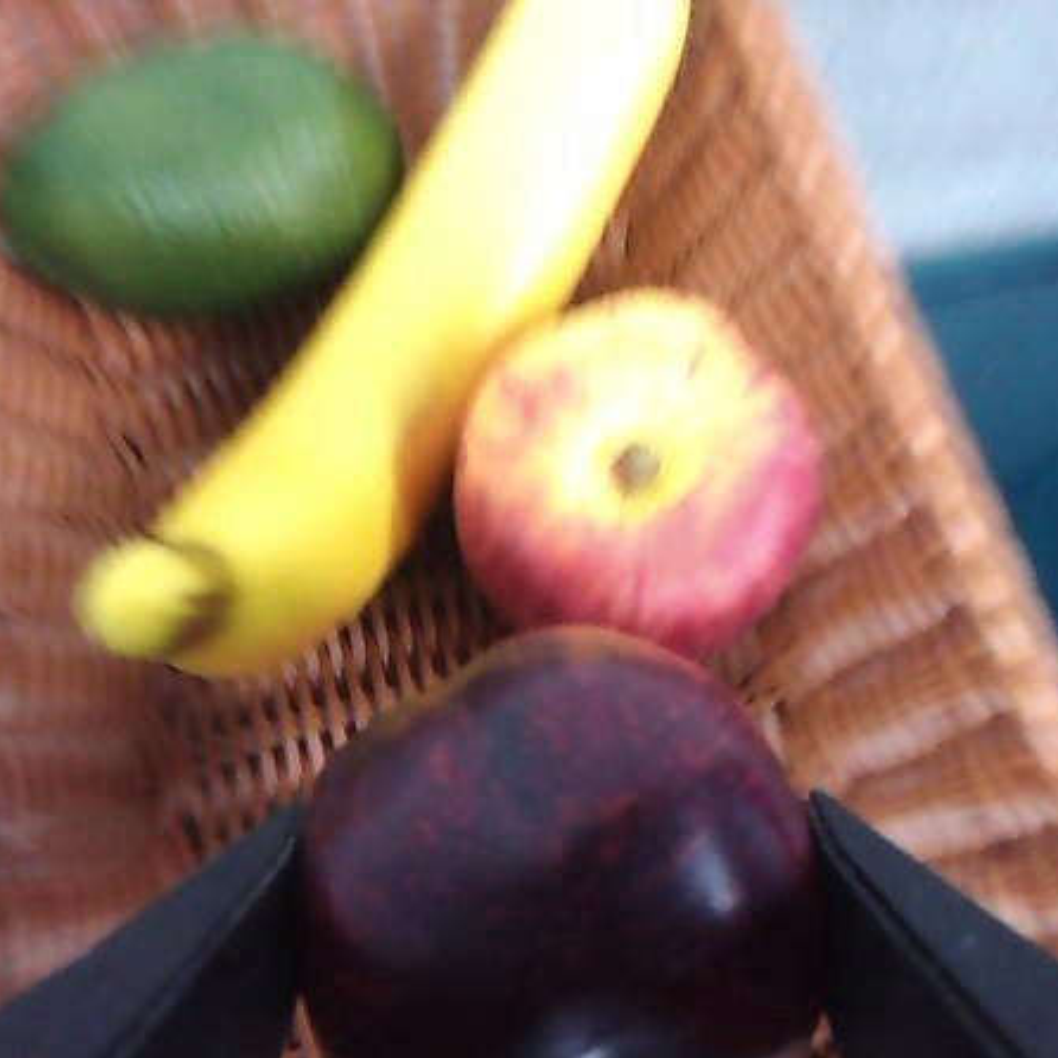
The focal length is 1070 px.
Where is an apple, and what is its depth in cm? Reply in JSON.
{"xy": [641, 480], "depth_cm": 19.1}
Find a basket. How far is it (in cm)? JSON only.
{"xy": [24, 421], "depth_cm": 22.1}
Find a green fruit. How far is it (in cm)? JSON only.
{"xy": [214, 176], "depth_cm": 22.3}
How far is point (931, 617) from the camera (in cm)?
20.5
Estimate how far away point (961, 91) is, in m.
0.320
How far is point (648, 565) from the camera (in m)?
0.187
